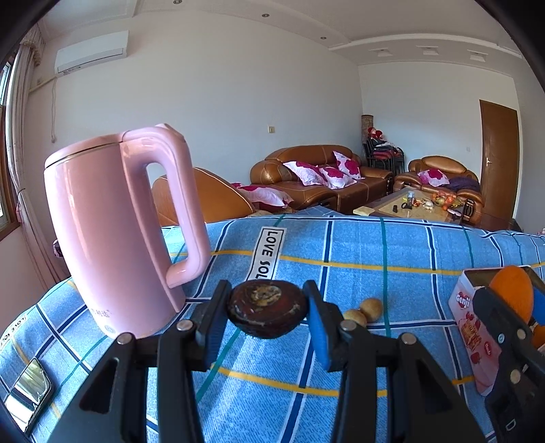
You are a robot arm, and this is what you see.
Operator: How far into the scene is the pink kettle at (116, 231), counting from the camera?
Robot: 6.2 inches.
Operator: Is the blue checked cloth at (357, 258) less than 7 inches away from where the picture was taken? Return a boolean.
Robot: False
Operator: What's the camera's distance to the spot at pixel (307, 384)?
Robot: 5.4 inches.
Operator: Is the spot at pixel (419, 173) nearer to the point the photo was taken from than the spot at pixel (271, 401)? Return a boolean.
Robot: False
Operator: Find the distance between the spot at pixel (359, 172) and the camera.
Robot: 108.4 inches.
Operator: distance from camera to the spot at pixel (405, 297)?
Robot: 8.1 inches.
